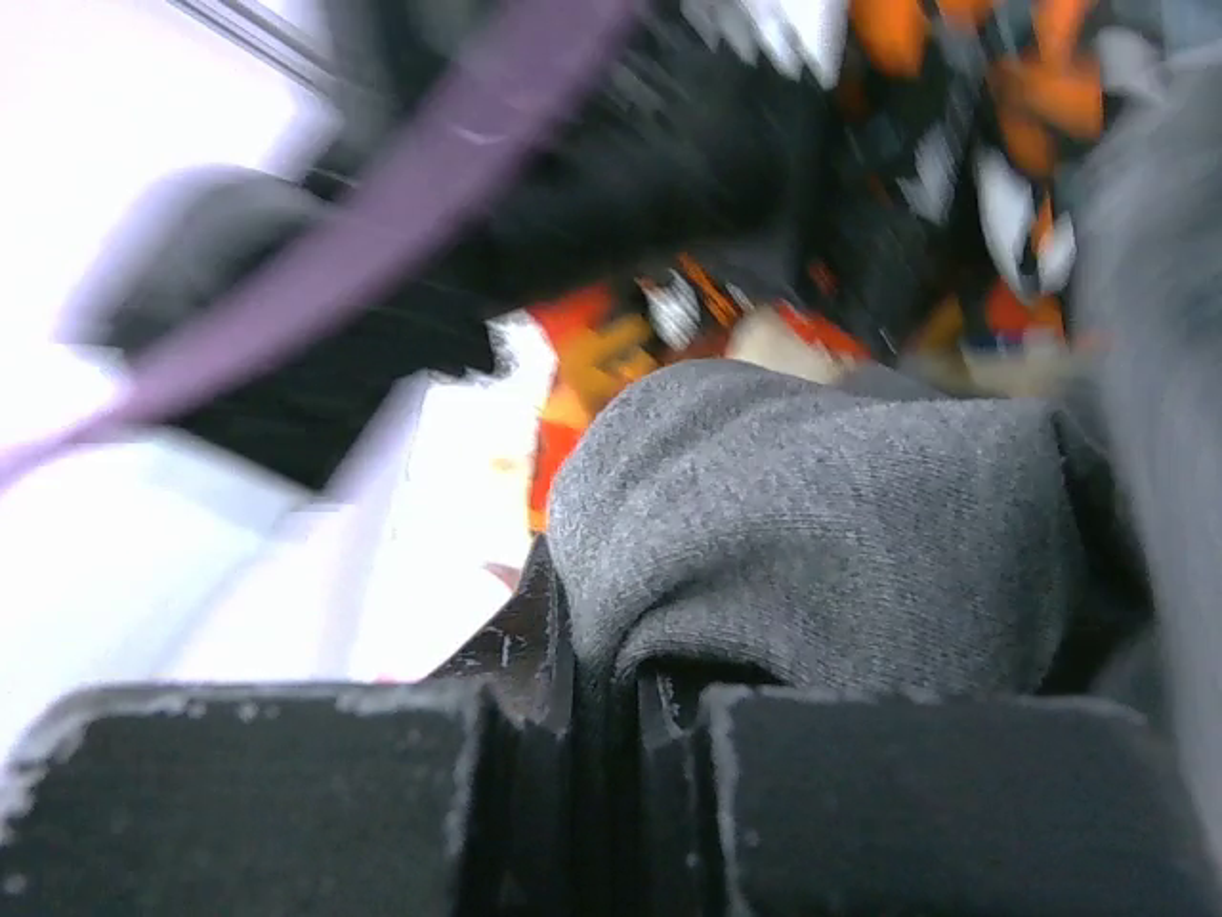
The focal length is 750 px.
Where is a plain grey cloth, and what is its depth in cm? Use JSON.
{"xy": [829, 539], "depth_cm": 9.5}
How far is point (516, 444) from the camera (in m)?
0.59
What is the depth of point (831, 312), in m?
0.27
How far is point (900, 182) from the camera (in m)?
0.23
